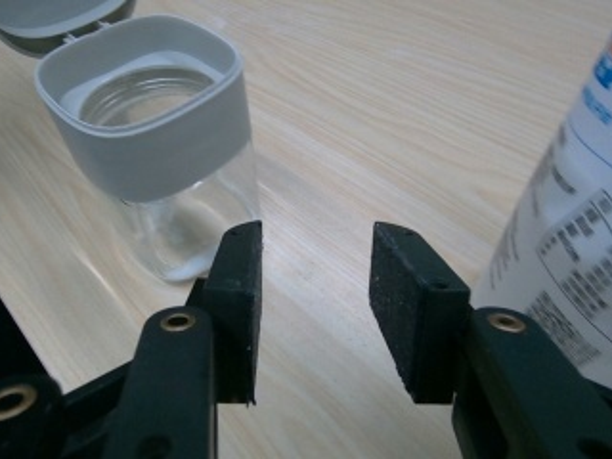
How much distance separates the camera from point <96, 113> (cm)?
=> 18.7
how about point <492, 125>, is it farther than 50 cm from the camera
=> Nope.
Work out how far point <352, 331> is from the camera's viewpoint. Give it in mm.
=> 205
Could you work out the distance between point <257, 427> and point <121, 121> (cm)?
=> 15.8
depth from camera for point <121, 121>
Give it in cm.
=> 20.1
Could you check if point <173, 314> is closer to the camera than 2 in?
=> Nope.
